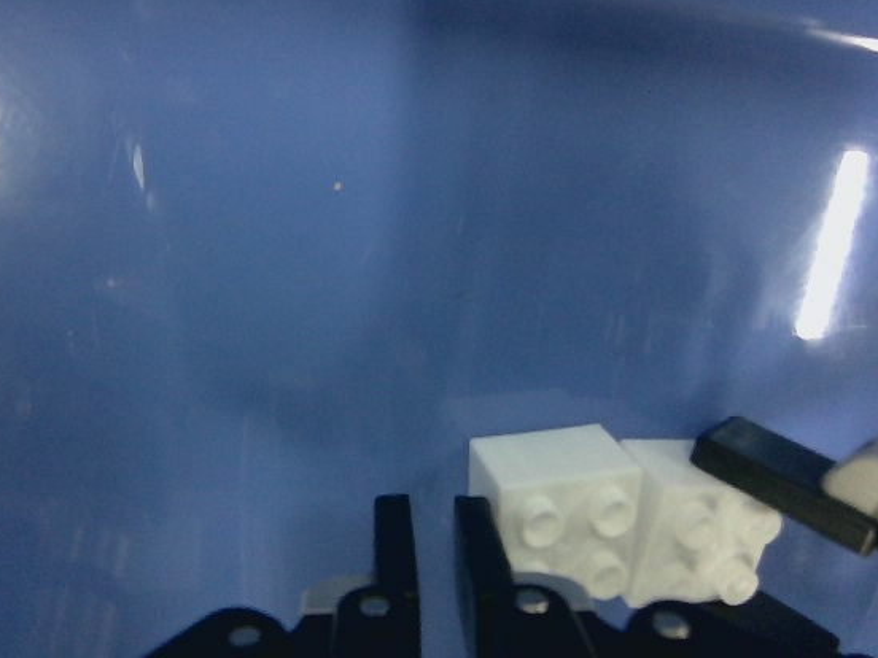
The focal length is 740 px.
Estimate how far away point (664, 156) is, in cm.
15.4
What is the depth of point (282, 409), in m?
0.154
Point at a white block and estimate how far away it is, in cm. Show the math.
Location: (559, 487)
Opposite edges: (493, 511), (637, 511)
Apparent size = 637 - 493 = 144 px
Real size ≈ 3.1 cm
Depth = focal length · real size / apparent size = 740 · 3.1 / 144 = 15.9 cm
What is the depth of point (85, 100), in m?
0.128
